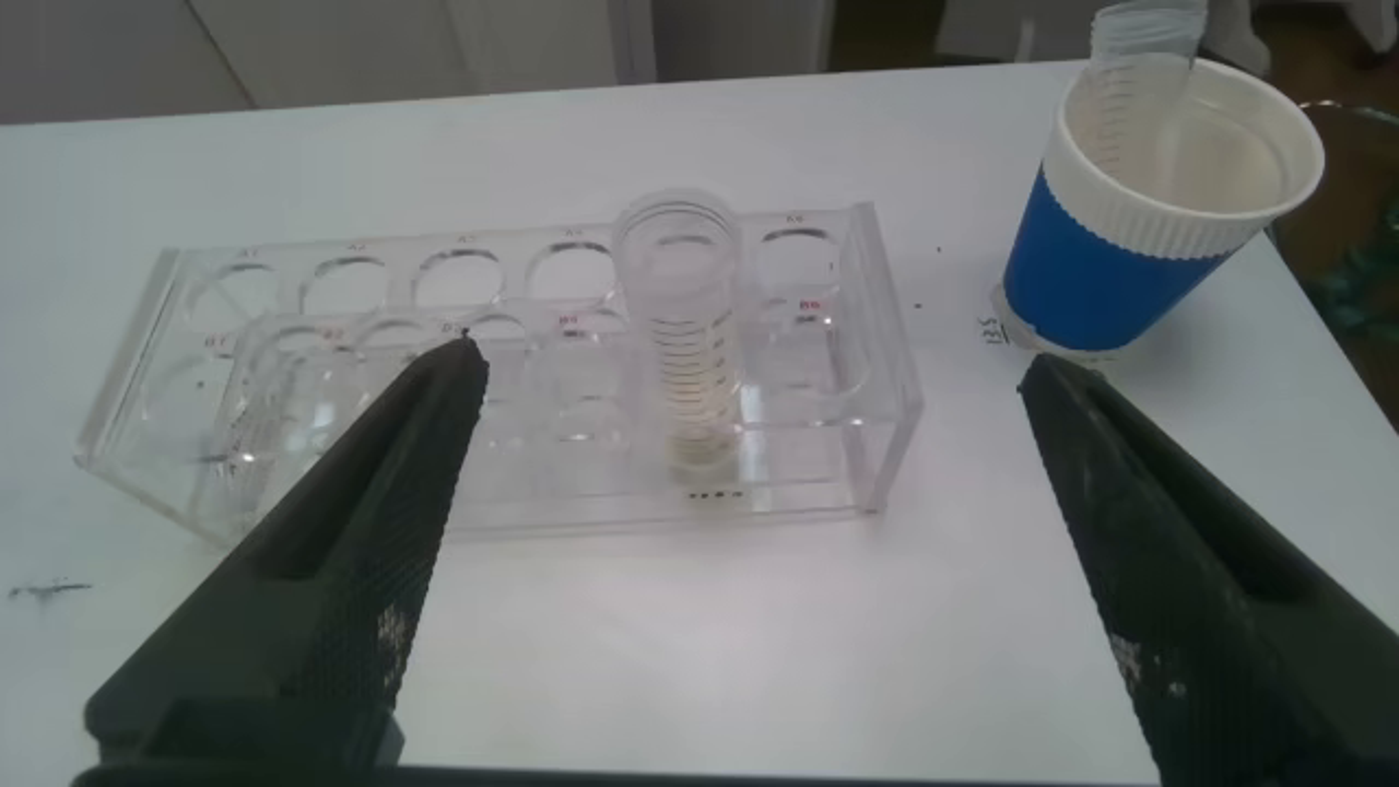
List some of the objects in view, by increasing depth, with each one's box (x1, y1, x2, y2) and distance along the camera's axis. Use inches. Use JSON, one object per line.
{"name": "clear plastic centrifuge tube", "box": [612, 190, 741, 468], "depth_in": 6.6}
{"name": "clear acrylic tube rack", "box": [77, 205, 922, 544], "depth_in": 8.3}
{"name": "blue and white cup", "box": [992, 61, 1325, 354], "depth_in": 8.8}

